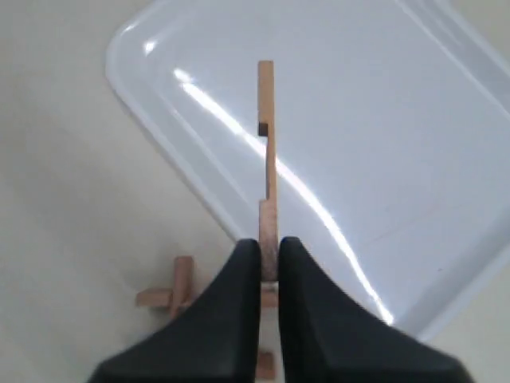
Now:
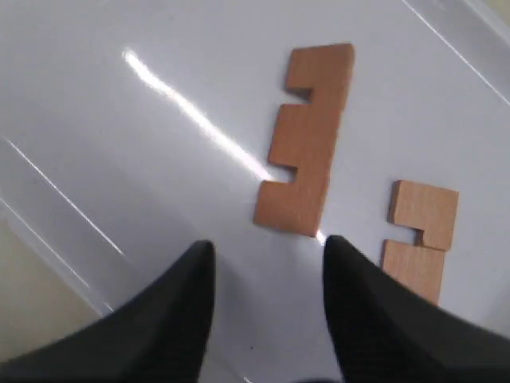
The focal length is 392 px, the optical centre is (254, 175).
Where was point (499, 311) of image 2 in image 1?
[486, 240]
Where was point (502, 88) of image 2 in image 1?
[492, 92]
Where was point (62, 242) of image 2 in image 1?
[197, 171]
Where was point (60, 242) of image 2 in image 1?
[196, 171]
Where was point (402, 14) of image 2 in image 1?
[424, 40]
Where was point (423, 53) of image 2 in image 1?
[437, 66]
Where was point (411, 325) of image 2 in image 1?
on the gripper
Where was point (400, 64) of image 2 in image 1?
[421, 72]
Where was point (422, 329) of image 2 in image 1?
on the gripper
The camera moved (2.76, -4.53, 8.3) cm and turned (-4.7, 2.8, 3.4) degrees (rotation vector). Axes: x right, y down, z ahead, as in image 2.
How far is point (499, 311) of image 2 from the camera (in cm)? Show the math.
Same point in image 1: (486, 240)
Lens distortion: small
Corrected for the turn = (486, 240) rotated by (4.7, -2.8, -3.4) degrees = (461, 193)
Disparity in y = 193 - 311 = -118 px
Pixels from centre = 193 - 175 = 18 px
Depth = (focal length * move down - pixels from centre * move ahead) / disparity = (392 * (-4.53) - 18 * 8.3) / (-118) = (-1775.76 - 149.4) / (-118) = -1925.16 / (-118) = 16.3 cm
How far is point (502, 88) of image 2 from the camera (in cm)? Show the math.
Same point in image 1: (492, 92)
Lens distortion: small
Corrected for the turn = (492, 92) rotated by (4.7, -2.8, -3.4) degrees = (465, 47)
Disparity in y = 47 - 88 = -41 px
Pixels from centre = 47 - 175 = -128 px
Depth = (focal length * move down - pixels from centre * move ahead) / disparity = (392 * (-4.53) - (-128) * 8.3) / (-41) = (-1775.76 - (-1062.4)) / (-41) = -713.36 / (-41) = 17.4 cm
